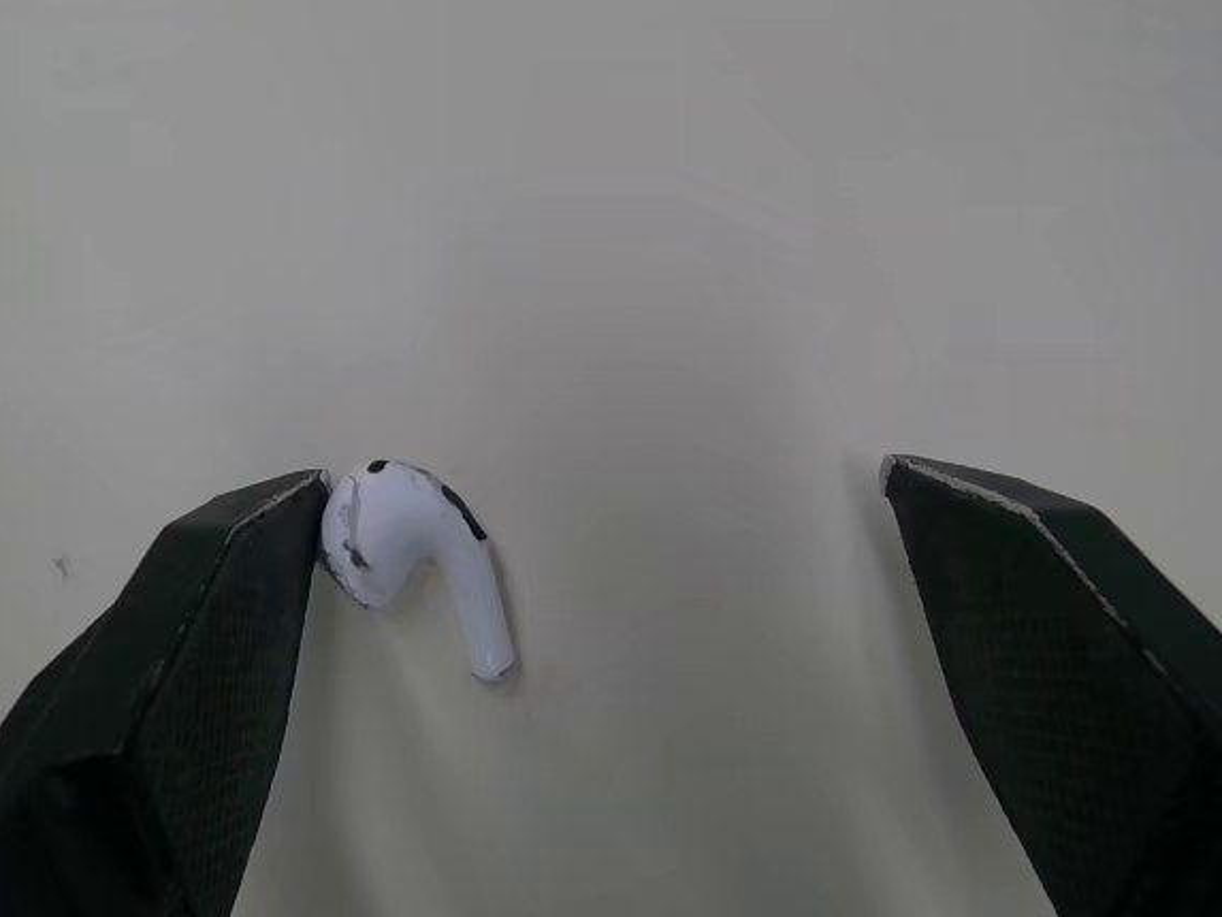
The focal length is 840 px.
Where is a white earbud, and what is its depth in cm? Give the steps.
Position in the image: (416, 542)
Edge pixels: (329, 497), (505, 607)
Size in the image = √((505 − 329)² + (607 − 497)²) = 208 px
Physical size ≈ 2.7 cm
Distance = focal length × physical size ÷ size in the image = 840 × 2.7 ÷ 208 = 10.9 cm
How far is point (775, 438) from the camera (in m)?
0.12
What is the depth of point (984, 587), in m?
0.08
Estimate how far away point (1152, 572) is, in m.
0.07
